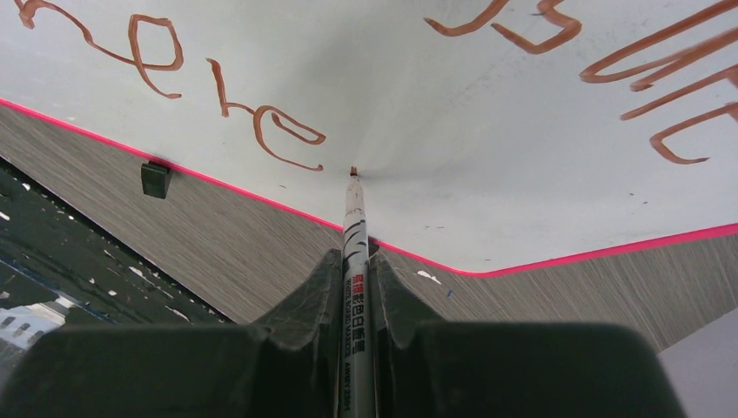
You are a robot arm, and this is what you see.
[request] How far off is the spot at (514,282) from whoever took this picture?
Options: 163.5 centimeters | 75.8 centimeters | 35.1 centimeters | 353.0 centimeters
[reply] 35.1 centimeters
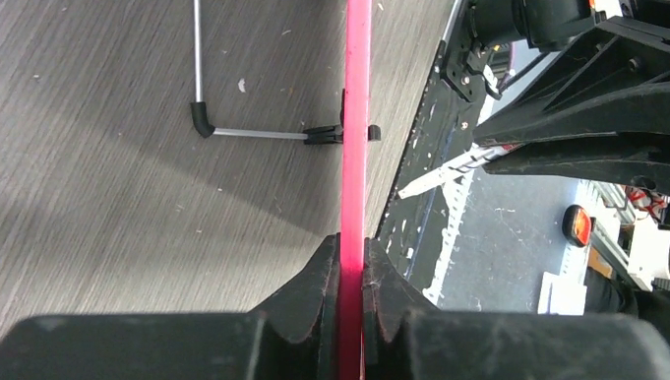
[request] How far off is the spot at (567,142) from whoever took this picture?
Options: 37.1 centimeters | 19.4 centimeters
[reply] 19.4 centimeters
